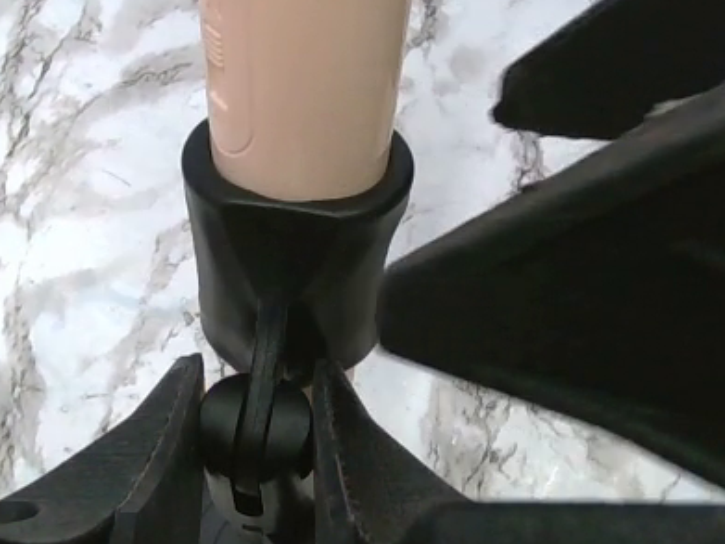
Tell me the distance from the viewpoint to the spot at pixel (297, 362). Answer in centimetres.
14.5
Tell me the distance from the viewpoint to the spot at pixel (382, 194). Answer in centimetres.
13.0
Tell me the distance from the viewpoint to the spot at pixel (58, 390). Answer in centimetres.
31.9
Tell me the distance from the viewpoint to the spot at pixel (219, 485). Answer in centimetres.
13.3
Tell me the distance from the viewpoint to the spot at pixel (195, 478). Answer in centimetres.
11.5
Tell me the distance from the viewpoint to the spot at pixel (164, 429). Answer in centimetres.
10.2
